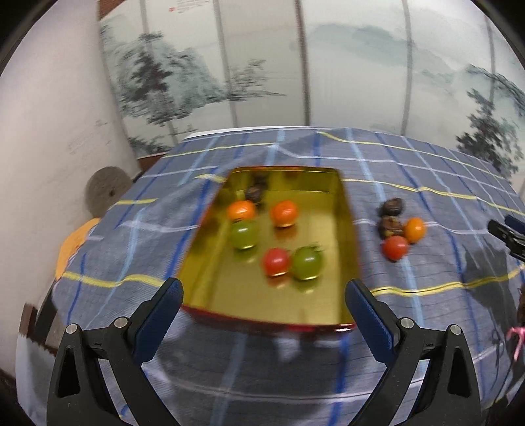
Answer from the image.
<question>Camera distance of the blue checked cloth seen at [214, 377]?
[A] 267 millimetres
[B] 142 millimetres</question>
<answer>B</answer>
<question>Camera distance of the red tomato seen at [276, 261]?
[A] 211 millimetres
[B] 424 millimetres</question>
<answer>A</answer>
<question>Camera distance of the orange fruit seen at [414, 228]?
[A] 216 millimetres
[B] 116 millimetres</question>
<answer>A</answer>
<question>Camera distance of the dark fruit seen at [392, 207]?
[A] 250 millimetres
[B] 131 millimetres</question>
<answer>A</answer>
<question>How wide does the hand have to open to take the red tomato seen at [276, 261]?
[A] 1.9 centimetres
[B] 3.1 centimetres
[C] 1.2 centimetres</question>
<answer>B</answer>
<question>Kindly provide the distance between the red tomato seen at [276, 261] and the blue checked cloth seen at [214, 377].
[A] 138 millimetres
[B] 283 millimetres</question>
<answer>A</answer>
